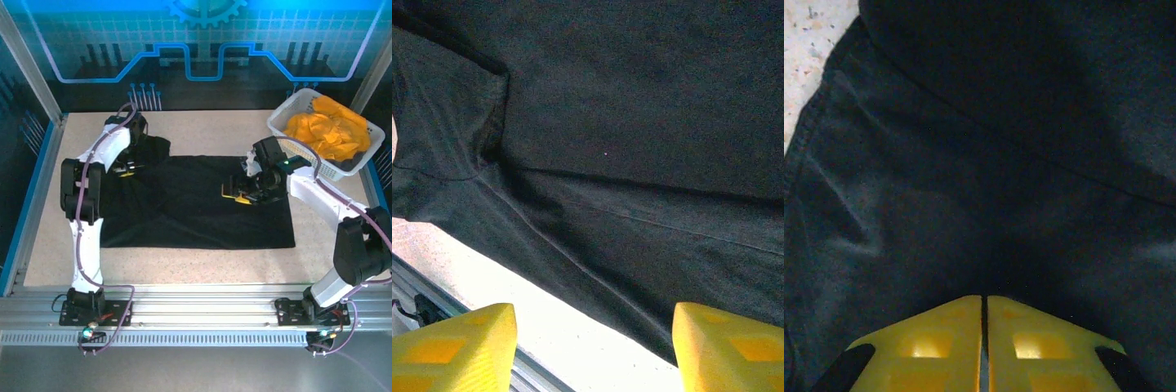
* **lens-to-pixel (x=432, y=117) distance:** 36.1 centimetres
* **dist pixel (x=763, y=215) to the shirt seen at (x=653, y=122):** 8.5 centimetres
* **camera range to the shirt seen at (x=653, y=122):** 20.4 centimetres
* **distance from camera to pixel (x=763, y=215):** 17.4 centimetres
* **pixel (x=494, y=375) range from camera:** 7.4 centimetres
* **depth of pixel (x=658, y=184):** 21.2 centimetres
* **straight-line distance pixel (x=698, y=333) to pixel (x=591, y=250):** 18.9 centimetres
